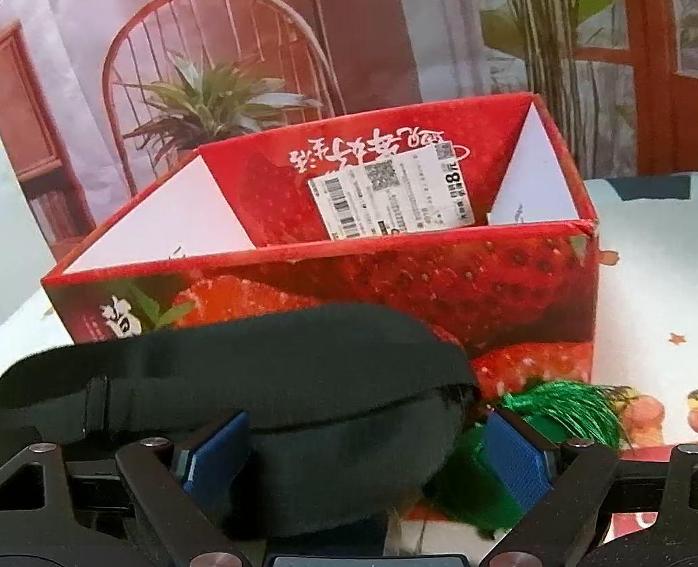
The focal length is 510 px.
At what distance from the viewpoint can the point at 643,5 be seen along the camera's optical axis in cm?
49.0

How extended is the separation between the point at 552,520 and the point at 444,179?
1.252 feet

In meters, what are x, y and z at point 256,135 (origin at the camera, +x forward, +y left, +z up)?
(0.443, 0.084, 0.134)

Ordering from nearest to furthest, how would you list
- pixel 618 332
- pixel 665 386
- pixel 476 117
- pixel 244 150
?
pixel 665 386 < pixel 618 332 < pixel 476 117 < pixel 244 150

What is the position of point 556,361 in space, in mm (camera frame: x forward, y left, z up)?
(222, -96, -36)

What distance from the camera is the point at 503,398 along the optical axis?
23.2cm

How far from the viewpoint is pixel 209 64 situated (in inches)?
27.57

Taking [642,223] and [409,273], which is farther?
[642,223]

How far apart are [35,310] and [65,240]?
0.52 metres

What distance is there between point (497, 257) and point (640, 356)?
0.16 metres

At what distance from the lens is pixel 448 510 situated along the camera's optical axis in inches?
8.88

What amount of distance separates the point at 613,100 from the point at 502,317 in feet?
1.71

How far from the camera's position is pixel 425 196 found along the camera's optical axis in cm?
43.4

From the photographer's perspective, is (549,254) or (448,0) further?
(448,0)

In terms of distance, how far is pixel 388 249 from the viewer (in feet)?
0.69

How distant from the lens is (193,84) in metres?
0.72

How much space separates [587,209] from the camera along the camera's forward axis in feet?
0.63

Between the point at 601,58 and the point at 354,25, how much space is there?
0.33m

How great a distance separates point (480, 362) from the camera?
9.13 inches

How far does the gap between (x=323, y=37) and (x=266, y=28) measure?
0.09m

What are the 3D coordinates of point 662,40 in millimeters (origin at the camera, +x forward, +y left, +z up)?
(506, -395, 315)

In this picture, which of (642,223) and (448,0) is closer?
(642,223)

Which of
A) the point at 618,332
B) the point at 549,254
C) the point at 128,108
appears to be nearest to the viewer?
the point at 549,254
